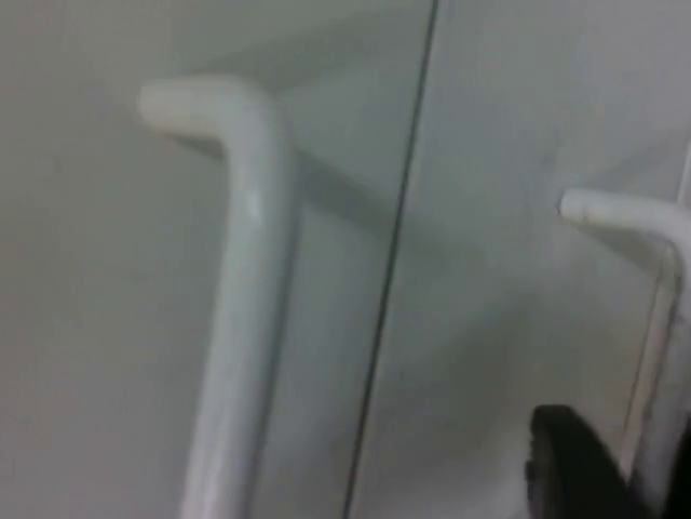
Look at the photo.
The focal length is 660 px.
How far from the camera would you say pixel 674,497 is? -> About 11.1 cm
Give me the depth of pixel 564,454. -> About 9.7 cm
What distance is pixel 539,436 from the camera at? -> About 11.0 cm
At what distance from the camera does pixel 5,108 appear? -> About 7.5 cm
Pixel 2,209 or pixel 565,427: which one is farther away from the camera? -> Pixel 565,427
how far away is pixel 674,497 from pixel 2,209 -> About 10.9 cm
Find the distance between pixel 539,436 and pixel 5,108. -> About 9.1 cm
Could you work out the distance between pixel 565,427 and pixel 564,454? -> About 1.1 cm
